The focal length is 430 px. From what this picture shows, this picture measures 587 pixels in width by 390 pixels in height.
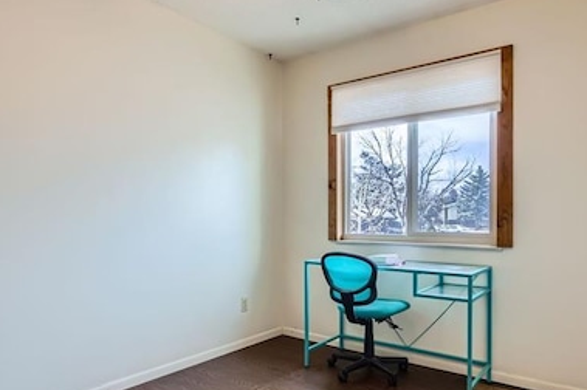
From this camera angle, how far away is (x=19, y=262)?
90.7 inches

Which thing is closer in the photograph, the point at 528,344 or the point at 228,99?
the point at 528,344

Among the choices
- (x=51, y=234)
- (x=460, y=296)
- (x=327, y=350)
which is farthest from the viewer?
(x=327, y=350)

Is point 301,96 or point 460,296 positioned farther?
point 301,96

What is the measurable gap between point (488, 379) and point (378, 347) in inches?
33.6

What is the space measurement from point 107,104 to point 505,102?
2.62m

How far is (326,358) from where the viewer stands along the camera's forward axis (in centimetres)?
340

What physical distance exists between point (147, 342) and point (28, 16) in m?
2.14

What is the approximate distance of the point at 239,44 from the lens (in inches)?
147

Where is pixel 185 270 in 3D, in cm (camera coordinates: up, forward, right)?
(-58, 320, -83)

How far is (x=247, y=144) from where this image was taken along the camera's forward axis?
149 inches

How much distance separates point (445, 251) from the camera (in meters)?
3.16

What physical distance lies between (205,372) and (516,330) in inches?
86.0

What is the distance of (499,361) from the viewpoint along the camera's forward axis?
9.52 feet

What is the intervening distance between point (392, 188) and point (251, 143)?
128 centimetres

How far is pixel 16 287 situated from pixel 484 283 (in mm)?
2912

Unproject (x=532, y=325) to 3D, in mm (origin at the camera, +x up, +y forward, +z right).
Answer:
(-863, 2801, 1556)

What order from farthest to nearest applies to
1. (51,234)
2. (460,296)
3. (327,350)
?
1. (327,350)
2. (460,296)
3. (51,234)

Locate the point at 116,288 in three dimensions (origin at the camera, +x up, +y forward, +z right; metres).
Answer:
(-0.62, 2.75, -1.16)

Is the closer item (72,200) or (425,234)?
(72,200)

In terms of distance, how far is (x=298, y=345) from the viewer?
372 cm

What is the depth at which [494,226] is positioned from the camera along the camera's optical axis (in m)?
3.01

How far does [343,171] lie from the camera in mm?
3820
